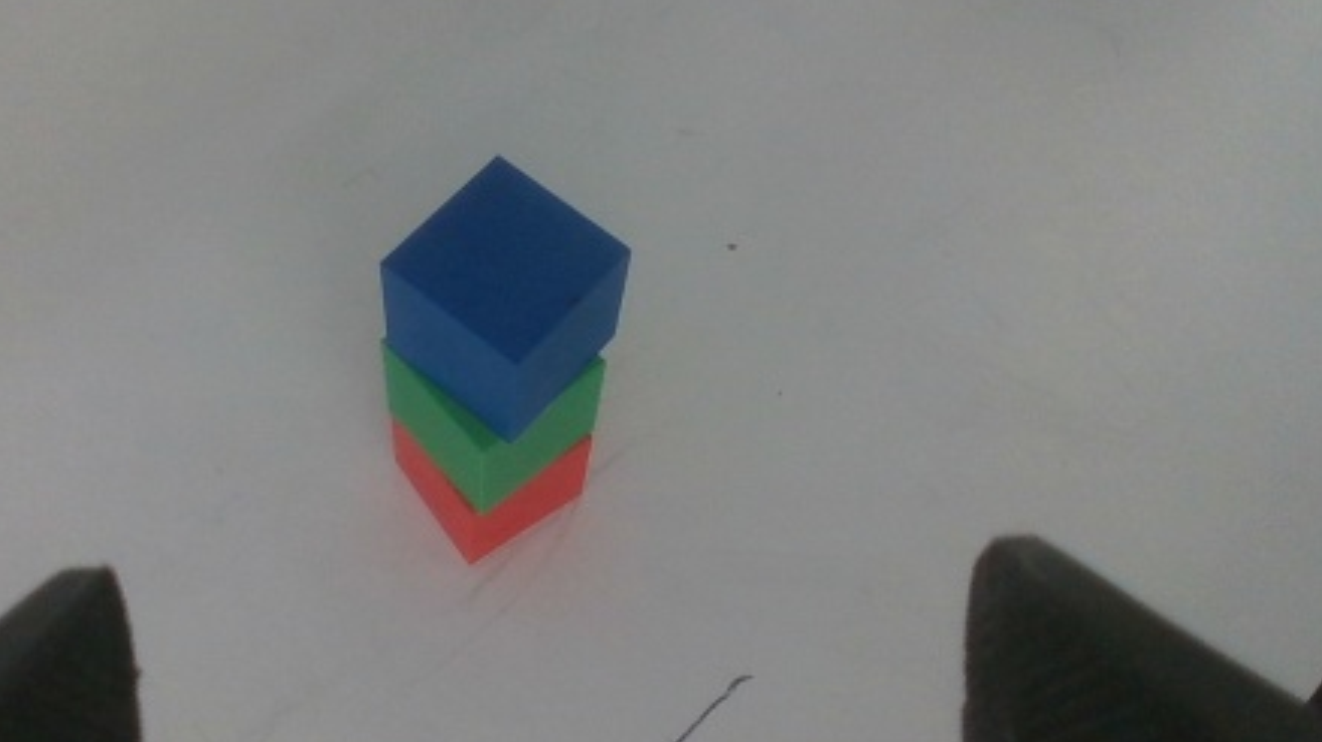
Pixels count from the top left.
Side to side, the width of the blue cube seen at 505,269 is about 6 cm.
